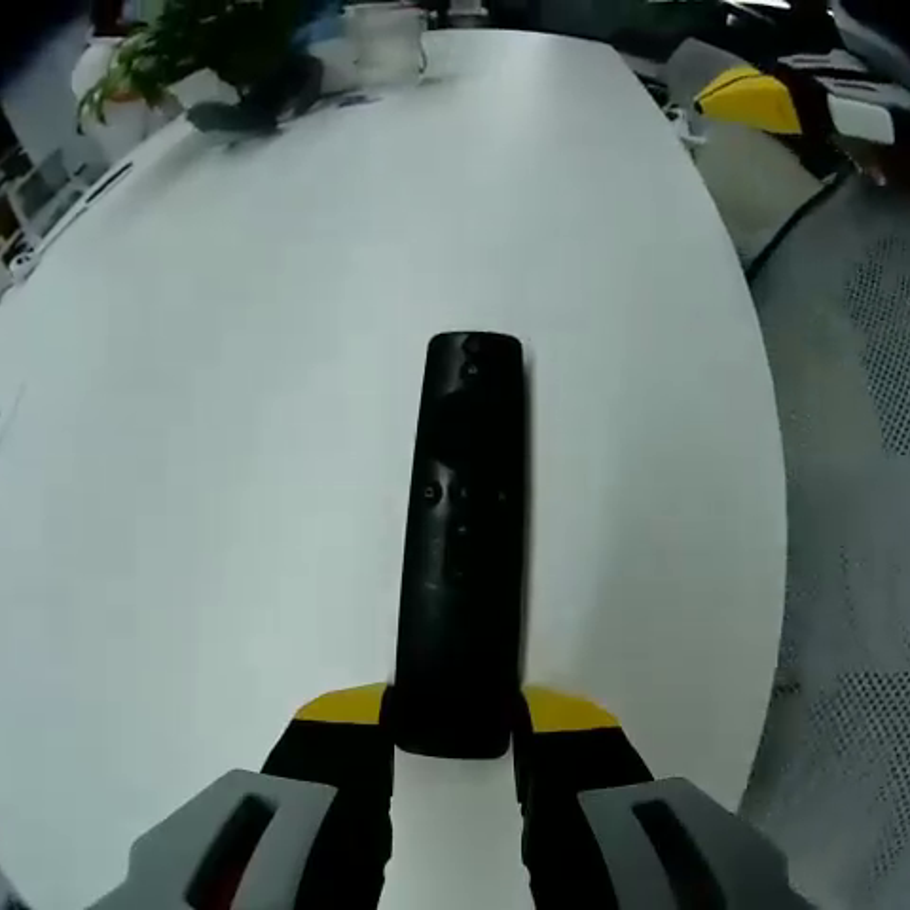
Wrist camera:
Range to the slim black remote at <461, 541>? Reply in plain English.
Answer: Depth: 118 mm.
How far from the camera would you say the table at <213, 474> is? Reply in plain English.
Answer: I'd estimate 156 mm.
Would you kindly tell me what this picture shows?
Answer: A gripper with yellow-tipped jaws is positioned around one end of a slim black remote on a white table, with green leaves and other items in the background.
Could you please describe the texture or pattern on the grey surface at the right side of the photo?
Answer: It has a mesh-like pattern of small dark dots or holes.
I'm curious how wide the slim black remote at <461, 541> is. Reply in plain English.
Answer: I'd put it at 37 mm.
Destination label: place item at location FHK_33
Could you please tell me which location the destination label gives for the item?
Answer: The label gives the location as FHK_33.
